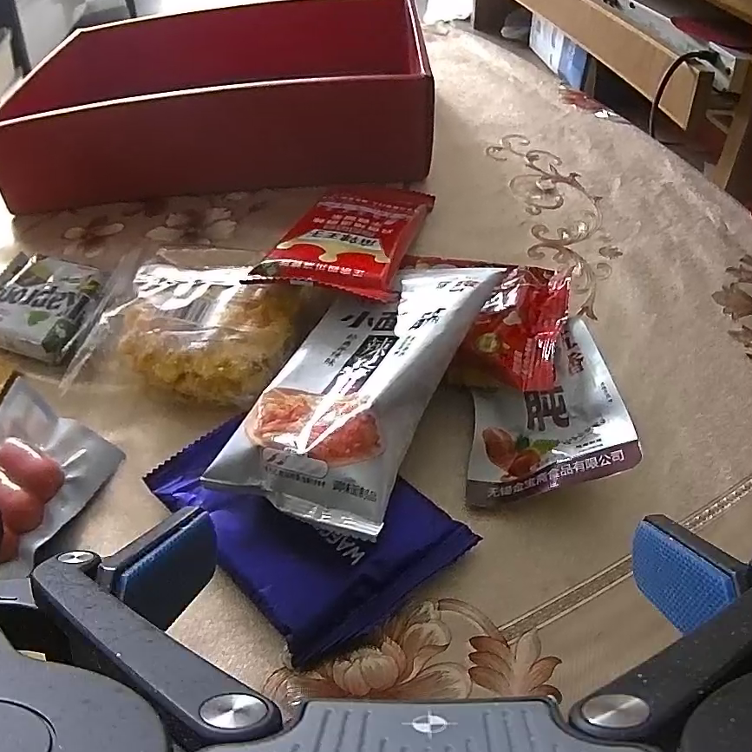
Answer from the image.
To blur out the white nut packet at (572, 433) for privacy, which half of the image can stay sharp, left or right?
Left

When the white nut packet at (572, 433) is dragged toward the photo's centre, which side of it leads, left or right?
Left

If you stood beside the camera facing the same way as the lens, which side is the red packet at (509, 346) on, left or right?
Right

